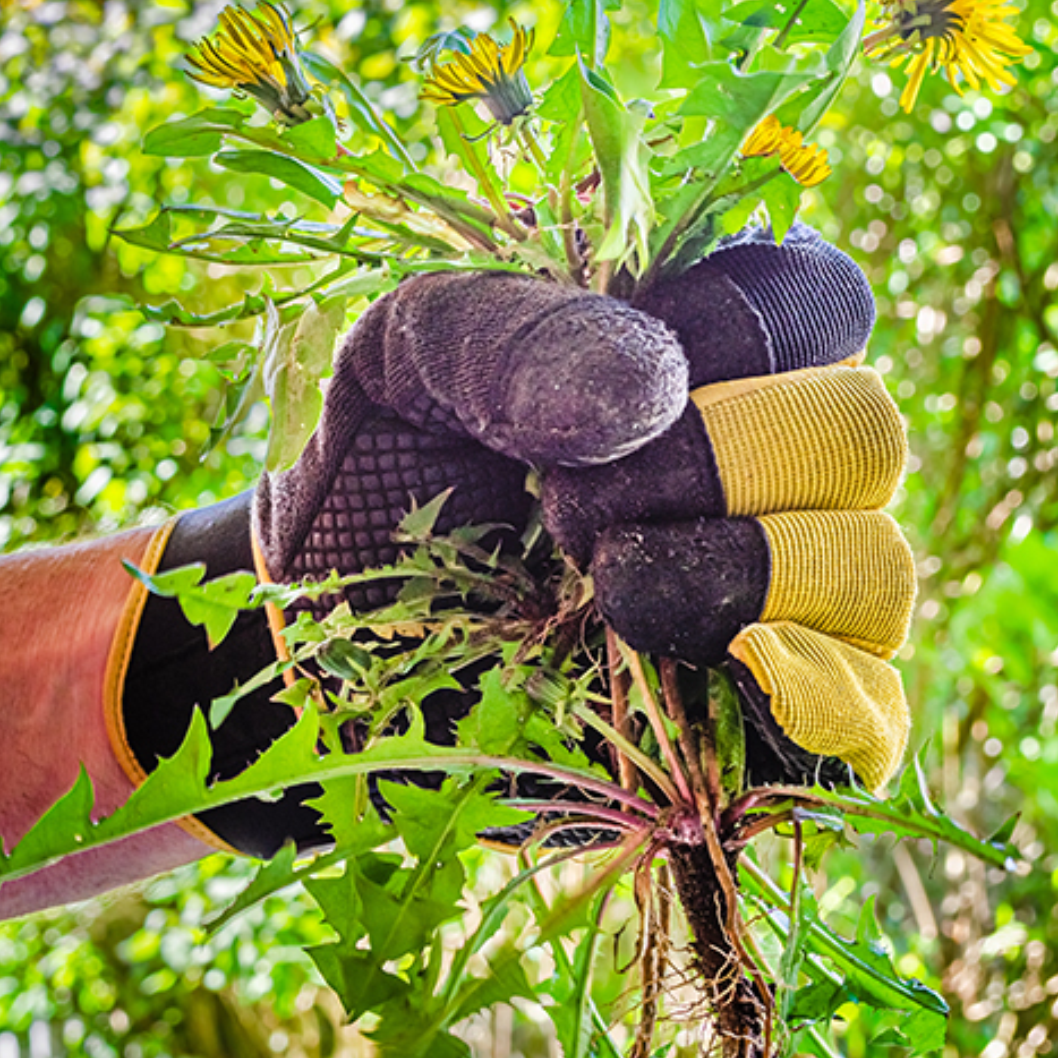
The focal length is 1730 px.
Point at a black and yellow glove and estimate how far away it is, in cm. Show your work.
Position in the image: (626, 474)
Edge pixels: (164, 542), (898, 454)
Apparent size = √((898 − 164)² + (542 − 454)²) = 739 px
Physical size ≈ 13.6 cm
Distance = focal length × physical size ÷ apparent size = 1730 × 13.6 ÷ 739 = 31.8 cm
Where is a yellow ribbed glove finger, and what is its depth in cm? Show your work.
Position in the image: (746, 458)
Edge pixels: (547, 508), (896, 417)
Apparent size = √((896 − 547)² + (508 − 417)²) = 361 px
Physical size ≈ 6.6 cm
Distance = focal length × physical size ÷ apparent size = 1730 × 6.6 ÷ 361 = 31.6 cm
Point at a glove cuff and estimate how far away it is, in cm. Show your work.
Position in the image: (198, 678)
Edge pixels: (166, 524), (239, 850)
Apparent size = √((239 − 166)² + (850 − 524)²) = 334 px
Physical size ≈ 7.3 cm
Distance = focal length × physical size ÷ apparent size = 1730 × 7.3 ÷ 334 = 37.8 cm
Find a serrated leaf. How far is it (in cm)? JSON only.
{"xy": [159, 798], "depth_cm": 28.7}
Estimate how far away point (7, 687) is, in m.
0.39
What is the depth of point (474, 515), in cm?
34.1
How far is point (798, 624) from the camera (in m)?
0.32
